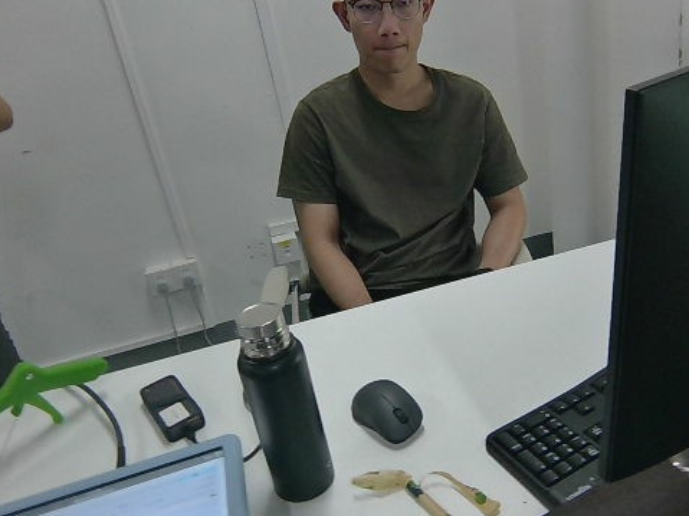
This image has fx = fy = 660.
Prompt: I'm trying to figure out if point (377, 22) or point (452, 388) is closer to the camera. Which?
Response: point (452, 388)

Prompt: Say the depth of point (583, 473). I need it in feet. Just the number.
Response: 2.2

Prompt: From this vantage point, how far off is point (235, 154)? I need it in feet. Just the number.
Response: 7.2

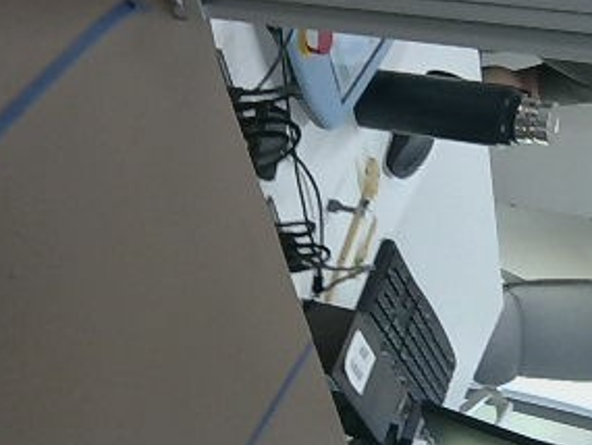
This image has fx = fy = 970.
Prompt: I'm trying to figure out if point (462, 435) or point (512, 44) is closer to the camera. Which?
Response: point (512, 44)

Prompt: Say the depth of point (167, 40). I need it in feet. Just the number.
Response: 2.0

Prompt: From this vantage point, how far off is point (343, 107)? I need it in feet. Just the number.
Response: 3.3

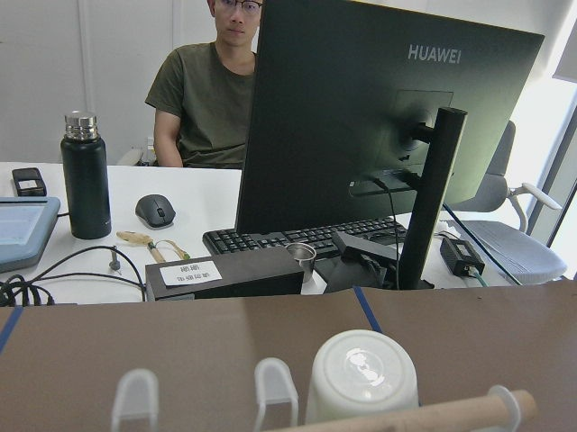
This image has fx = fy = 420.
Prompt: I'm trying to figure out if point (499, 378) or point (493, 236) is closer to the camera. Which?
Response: point (499, 378)

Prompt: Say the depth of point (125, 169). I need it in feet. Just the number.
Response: 3.5

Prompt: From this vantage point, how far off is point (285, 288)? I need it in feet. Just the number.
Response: 2.1

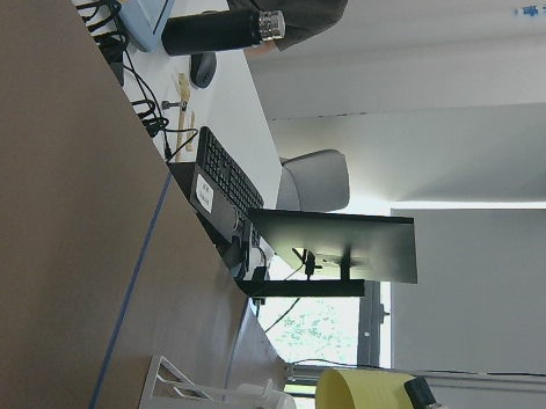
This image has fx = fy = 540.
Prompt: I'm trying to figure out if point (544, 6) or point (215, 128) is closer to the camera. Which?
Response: point (215, 128)

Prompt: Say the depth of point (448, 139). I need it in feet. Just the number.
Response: 7.9

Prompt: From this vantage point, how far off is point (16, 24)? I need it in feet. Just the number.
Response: 1.7

